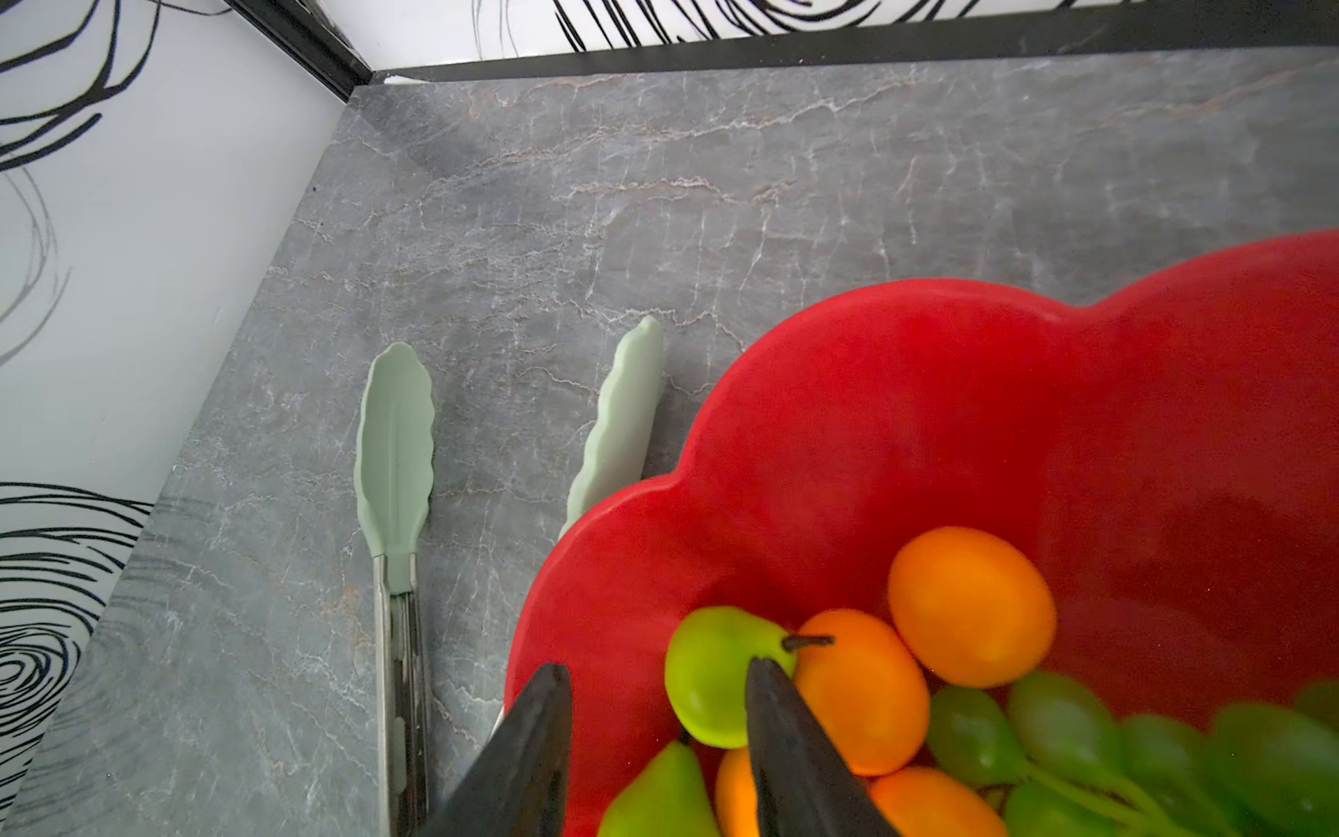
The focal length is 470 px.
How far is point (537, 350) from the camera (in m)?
0.222
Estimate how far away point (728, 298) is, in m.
0.182
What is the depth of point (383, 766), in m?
0.176
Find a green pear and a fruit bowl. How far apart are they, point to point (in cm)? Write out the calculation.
Green pear: at (706, 681), depth ≈ 11.5 cm
Fruit bowl: at (942, 405), depth ≈ 10.9 cm
Offset across the image ≈ 8.3 cm
Depth offset = 11.5 − 10.9 = 0.6 cm
Straight-line distance = √(offset across the image² + depth offset²) = √(8.3² + 0.6²) = 8.3 cm
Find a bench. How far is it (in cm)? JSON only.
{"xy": [653, 182], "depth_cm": 21.6}
